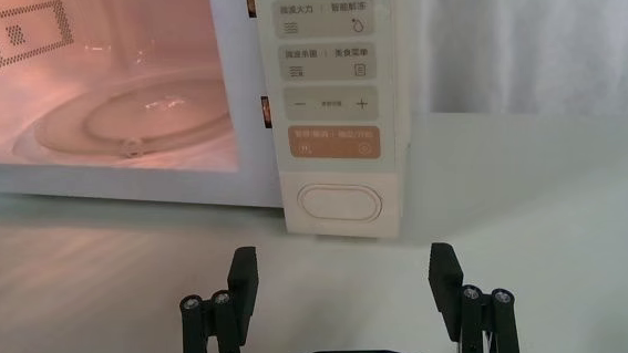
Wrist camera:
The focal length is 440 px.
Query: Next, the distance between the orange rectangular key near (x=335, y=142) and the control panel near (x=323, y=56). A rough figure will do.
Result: It comes to 56 mm.
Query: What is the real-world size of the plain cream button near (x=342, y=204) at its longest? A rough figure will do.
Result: I make the plain cream button near (x=342, y=204) about 57 mm.
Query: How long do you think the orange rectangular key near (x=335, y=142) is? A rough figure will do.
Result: Looks like 58 mm.
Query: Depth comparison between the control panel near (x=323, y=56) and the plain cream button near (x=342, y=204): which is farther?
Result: It would be the plain cream button.
